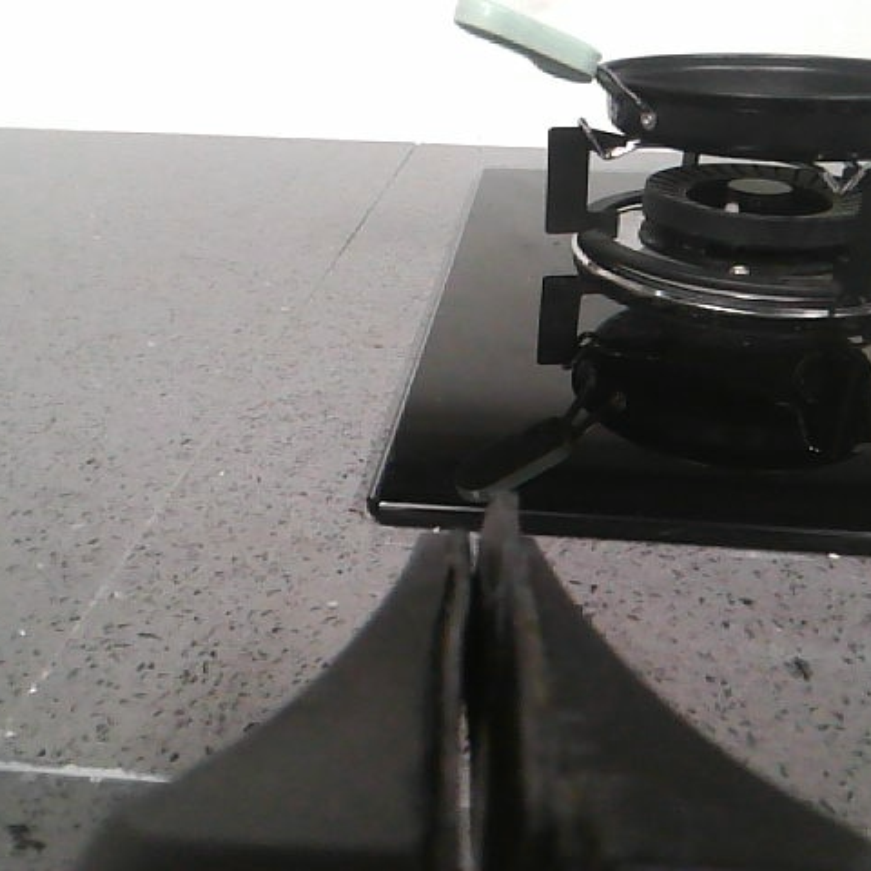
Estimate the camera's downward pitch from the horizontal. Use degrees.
30°
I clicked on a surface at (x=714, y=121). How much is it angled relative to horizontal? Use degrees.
76°
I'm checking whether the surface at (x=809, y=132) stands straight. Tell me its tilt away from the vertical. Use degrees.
9°
